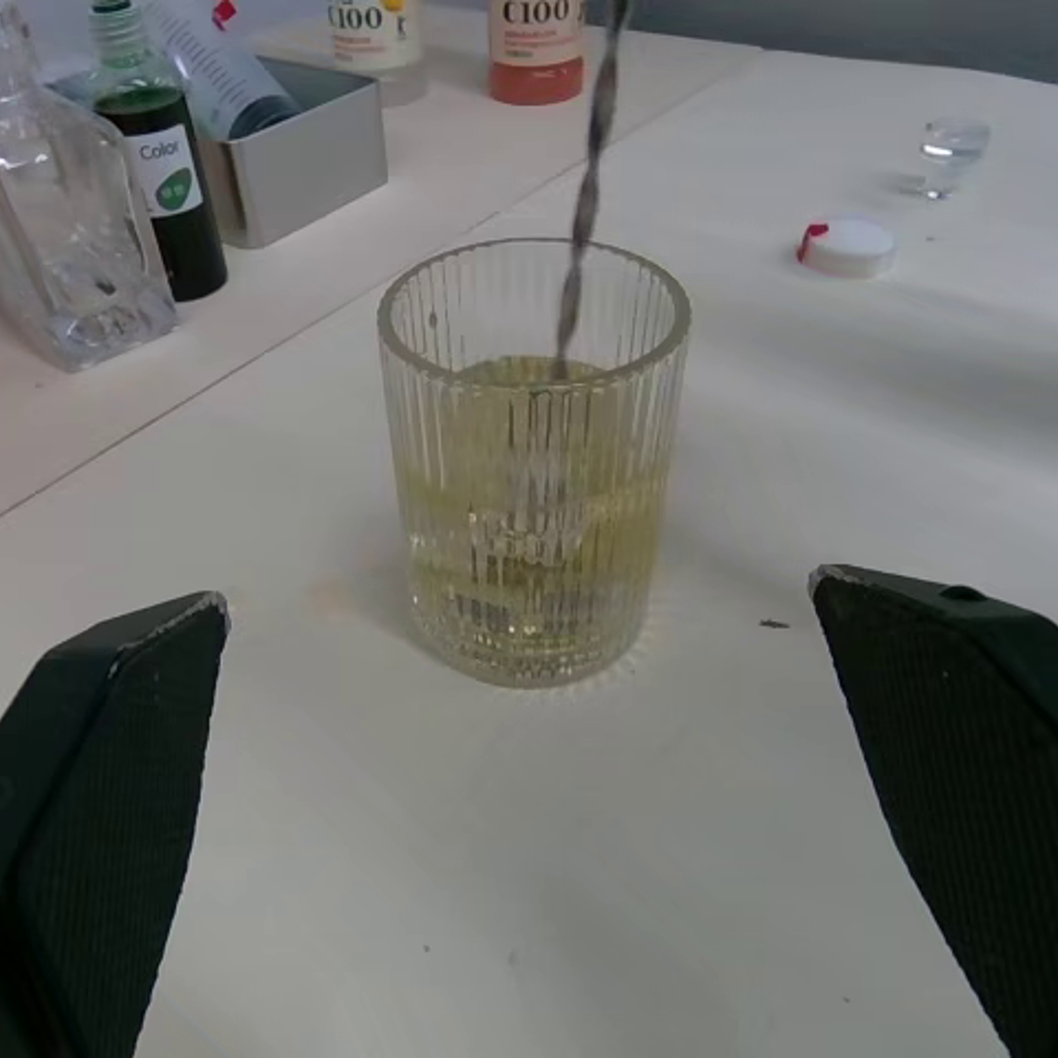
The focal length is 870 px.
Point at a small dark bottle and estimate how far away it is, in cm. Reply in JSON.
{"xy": [157, 179], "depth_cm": 36.0}
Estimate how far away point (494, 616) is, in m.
0.219
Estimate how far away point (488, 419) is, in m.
0.181
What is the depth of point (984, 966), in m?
0.071
